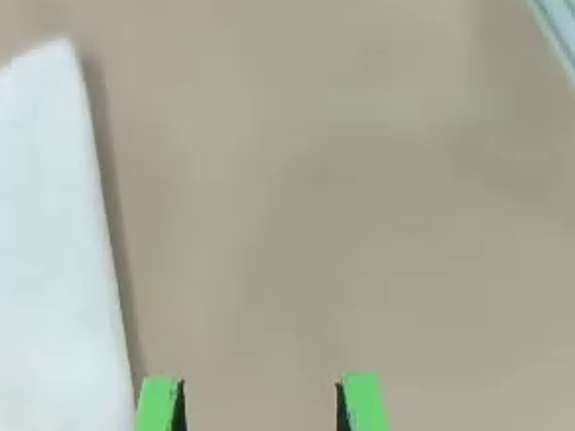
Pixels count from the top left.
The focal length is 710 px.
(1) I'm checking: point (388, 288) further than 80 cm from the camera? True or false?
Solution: False
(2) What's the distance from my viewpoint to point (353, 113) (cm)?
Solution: Roughly 47.9 cm
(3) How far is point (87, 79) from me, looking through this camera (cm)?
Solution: Roughly 53.5 cm
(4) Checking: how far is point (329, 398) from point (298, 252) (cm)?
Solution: Roughly 9.3 cm
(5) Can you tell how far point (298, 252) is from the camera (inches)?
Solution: Roughly 17.3 in
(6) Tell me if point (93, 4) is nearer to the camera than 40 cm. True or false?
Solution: False
